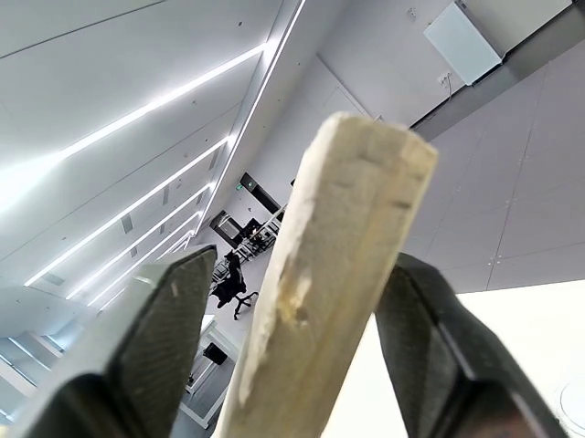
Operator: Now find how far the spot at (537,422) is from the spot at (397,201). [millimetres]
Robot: 47
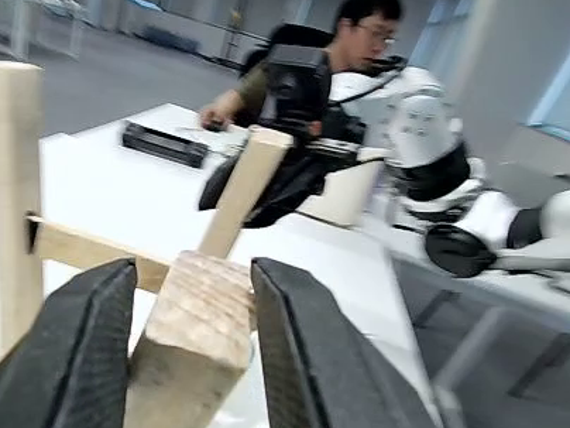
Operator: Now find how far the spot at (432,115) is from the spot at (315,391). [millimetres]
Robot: 420
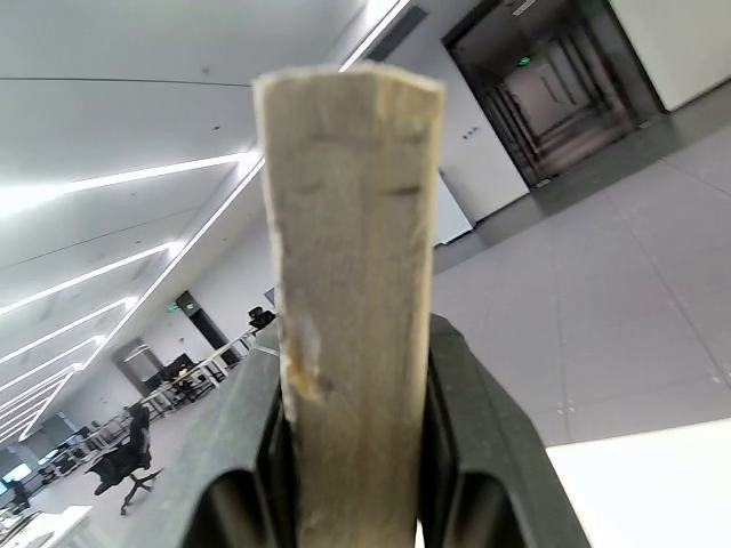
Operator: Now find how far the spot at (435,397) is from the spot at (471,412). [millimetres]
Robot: 6
